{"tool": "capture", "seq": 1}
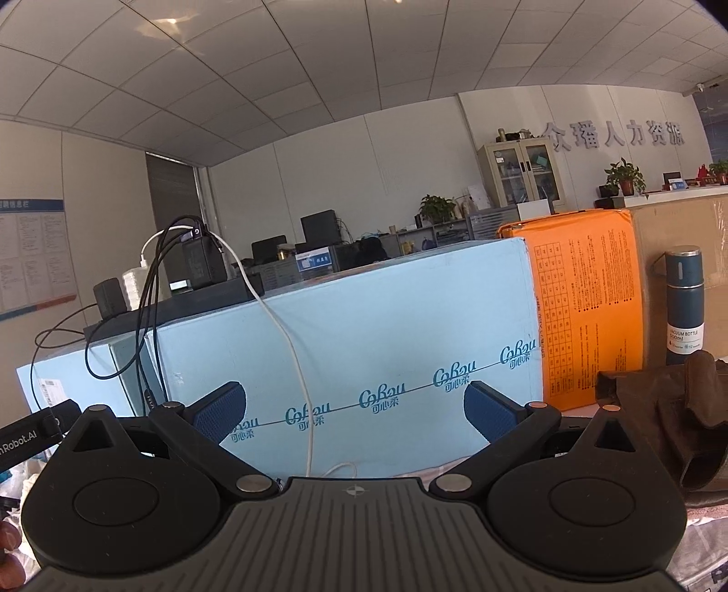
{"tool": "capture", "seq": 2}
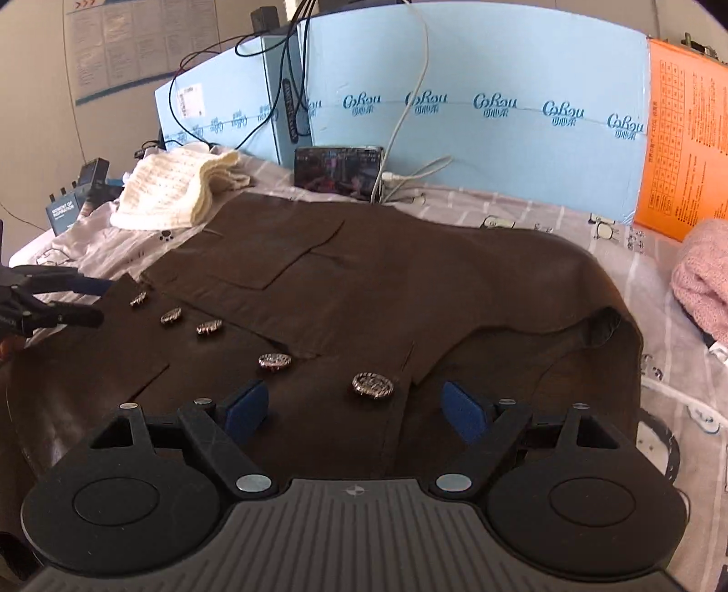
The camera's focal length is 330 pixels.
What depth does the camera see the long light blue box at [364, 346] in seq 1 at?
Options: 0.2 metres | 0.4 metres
0.4 metres
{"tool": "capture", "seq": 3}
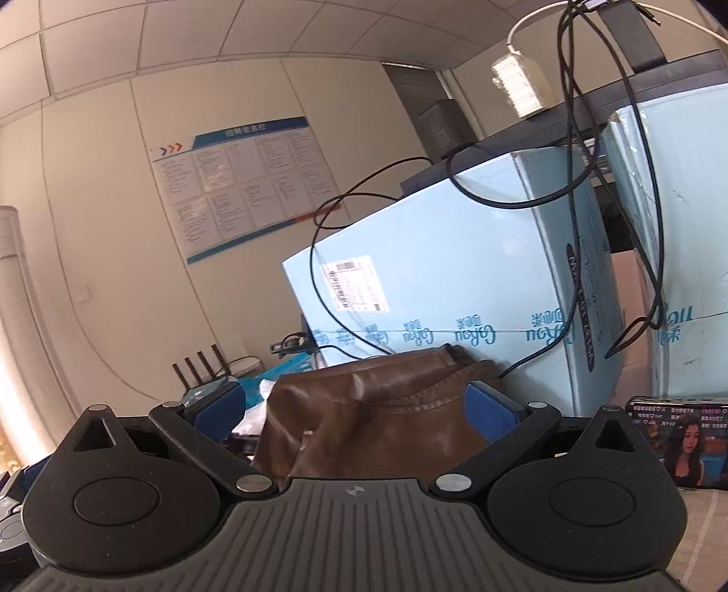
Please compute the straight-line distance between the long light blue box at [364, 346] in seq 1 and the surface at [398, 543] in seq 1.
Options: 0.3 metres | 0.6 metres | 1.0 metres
0.3 metres
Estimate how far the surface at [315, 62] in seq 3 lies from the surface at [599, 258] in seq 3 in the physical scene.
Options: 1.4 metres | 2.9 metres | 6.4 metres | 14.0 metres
2.9 metres
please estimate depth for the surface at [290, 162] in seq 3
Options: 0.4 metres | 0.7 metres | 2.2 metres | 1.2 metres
2.2 metres
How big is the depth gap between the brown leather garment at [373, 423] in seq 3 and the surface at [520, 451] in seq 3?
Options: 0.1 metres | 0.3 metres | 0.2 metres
0.2 metres
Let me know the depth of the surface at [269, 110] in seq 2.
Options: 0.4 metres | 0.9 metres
0.4 metres
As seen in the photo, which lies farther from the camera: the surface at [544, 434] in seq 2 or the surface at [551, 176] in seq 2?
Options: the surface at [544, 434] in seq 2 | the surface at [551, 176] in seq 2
the surface at [551, 176] in seq 2
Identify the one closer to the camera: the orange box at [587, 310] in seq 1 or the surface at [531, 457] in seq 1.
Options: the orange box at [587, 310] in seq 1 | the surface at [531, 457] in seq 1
the surface at [531, 457] in seq 1
